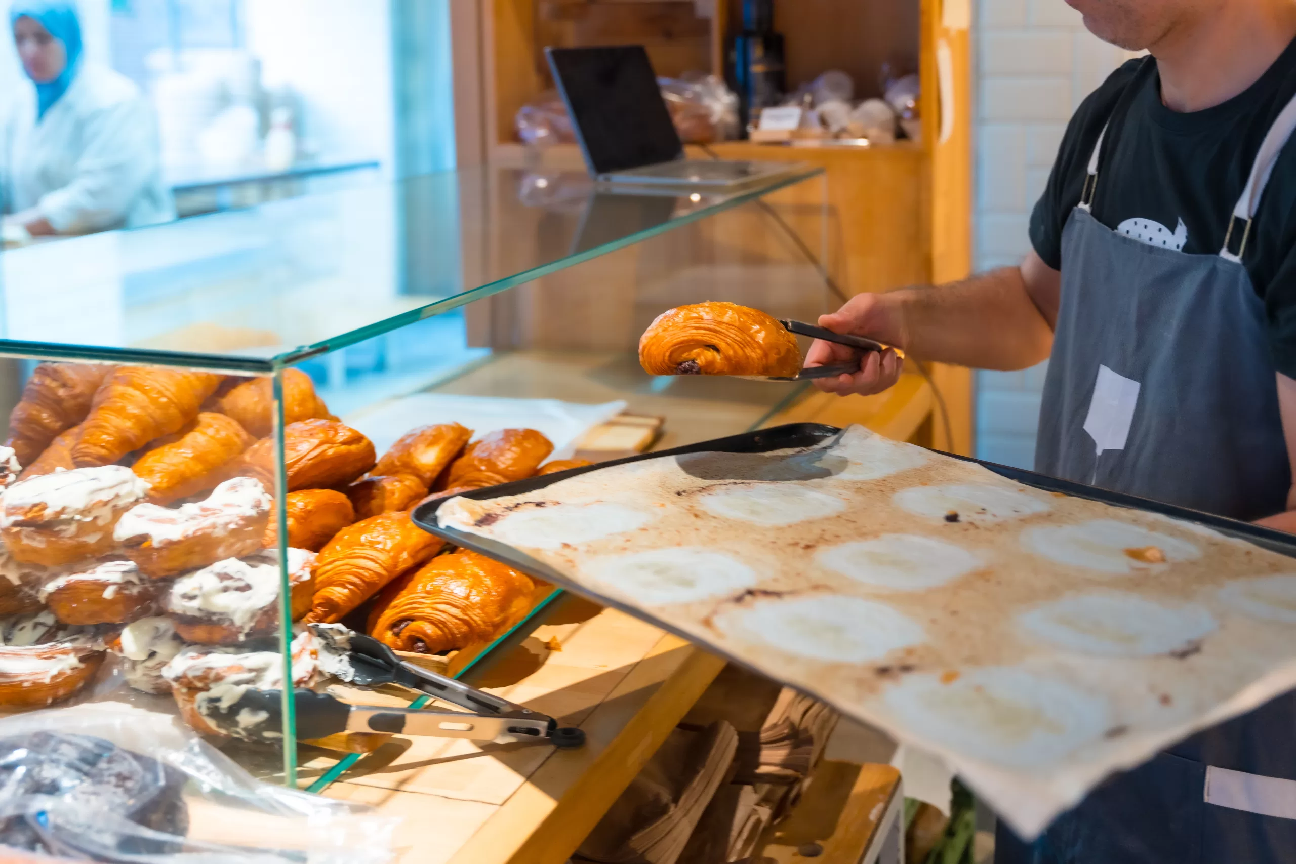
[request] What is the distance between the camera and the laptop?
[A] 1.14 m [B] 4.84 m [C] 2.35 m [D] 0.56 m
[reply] C
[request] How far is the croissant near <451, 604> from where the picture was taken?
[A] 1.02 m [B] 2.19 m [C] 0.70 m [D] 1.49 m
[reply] D
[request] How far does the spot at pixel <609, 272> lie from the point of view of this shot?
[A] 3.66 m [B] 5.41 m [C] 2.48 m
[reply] C
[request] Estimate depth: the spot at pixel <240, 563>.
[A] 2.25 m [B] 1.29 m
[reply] B
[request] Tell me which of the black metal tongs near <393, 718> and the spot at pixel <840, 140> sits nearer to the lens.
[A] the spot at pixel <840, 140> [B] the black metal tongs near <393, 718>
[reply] B
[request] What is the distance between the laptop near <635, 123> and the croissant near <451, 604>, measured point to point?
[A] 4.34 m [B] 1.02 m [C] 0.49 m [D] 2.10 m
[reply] B
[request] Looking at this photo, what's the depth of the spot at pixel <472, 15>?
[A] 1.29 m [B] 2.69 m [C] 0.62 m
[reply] B
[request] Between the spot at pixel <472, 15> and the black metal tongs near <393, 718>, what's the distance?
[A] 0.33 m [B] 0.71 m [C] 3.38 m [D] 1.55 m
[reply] D
